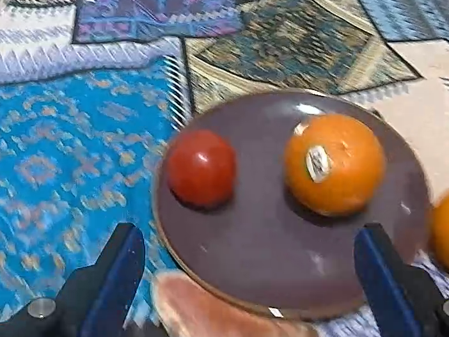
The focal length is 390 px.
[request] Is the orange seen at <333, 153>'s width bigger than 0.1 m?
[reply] No
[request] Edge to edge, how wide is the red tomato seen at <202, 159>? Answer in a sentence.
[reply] That'd be about 0.046 m.
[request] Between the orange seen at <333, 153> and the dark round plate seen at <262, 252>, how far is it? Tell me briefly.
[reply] Roughly 0.078 m in a straight line.
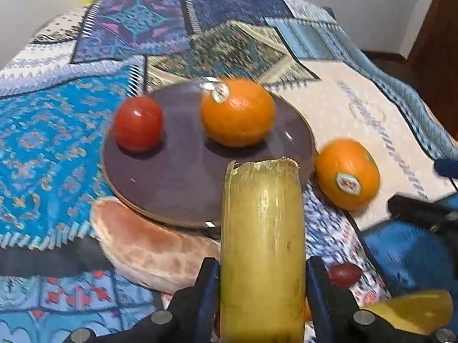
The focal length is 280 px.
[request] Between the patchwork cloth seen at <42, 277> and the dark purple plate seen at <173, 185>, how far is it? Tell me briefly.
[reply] Roughly 0.135 m in a straight line.
